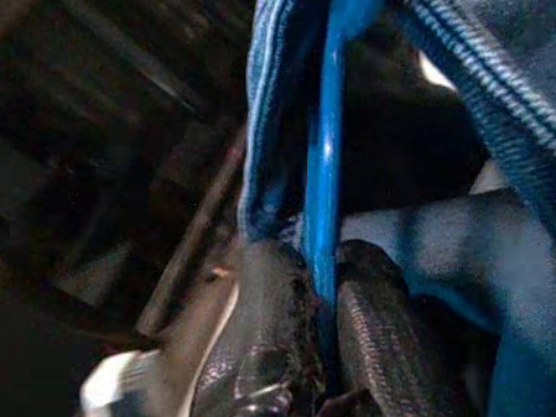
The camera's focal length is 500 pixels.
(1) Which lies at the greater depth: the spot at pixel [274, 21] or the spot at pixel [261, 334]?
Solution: The spot at pixel [274, 21].
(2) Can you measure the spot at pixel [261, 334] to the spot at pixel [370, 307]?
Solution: 1.7 cm.
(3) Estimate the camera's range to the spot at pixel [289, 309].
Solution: 6.8 cm.
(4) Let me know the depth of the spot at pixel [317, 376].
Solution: 6.2 cm.
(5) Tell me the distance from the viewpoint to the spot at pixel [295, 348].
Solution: 6.3 cm.
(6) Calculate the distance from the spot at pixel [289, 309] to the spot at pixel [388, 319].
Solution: 1.4 cm.
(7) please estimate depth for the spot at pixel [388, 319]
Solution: 6.9 cm.
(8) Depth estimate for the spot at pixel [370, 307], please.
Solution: 7.1 cm.
